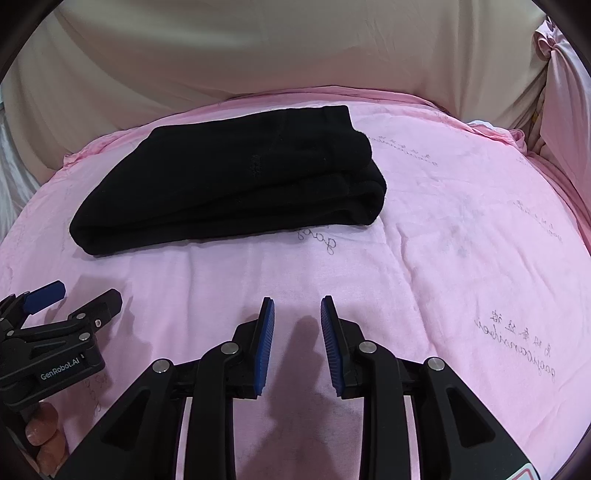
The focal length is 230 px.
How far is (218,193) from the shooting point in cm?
15.5

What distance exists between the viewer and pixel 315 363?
0.122 metres

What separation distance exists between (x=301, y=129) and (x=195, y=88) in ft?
1.130

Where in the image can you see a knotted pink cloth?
(554, 55)

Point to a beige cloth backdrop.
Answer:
(258,48)

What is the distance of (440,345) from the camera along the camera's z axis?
11.6cm

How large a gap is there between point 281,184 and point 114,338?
0.607ft

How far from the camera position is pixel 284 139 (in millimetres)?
197

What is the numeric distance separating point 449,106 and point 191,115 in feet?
1.912

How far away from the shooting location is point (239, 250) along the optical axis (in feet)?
0.591

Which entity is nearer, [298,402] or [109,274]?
[298,402]

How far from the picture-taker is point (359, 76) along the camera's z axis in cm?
34.9

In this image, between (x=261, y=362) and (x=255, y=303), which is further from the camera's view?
(x=255, y=303)

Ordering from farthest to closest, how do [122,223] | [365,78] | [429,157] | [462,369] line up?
[365,78]
[429,157]
[122,223]
[462,369]

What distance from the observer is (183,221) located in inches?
6.49

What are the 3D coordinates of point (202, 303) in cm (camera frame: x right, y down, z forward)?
(-7.0, 3.9, 15.4)

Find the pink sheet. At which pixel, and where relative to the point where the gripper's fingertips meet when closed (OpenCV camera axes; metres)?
(461, 240), offset (0.146, -0.046, 0.038)

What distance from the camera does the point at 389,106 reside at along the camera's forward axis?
364 mm

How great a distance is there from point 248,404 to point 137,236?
168 mm

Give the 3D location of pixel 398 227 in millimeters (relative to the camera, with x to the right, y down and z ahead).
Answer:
(85, -19, 180)
